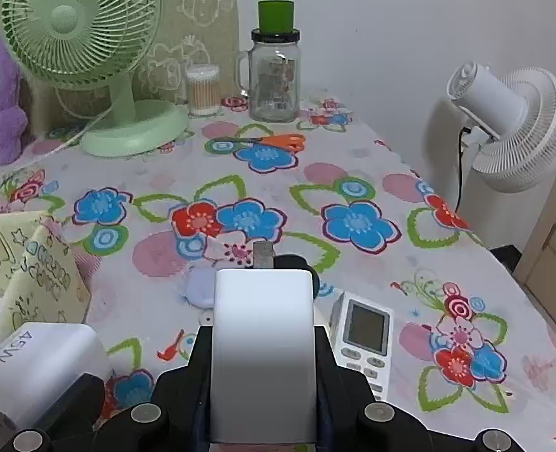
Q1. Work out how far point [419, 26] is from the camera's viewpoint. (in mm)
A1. 692mm

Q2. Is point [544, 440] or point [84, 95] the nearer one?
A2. point [544, 440]

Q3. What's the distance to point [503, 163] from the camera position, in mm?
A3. 669mm

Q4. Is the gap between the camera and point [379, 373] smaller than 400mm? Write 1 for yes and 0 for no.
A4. 1

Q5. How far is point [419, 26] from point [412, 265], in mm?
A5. 591mm

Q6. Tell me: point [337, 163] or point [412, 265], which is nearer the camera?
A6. point [412, 265]

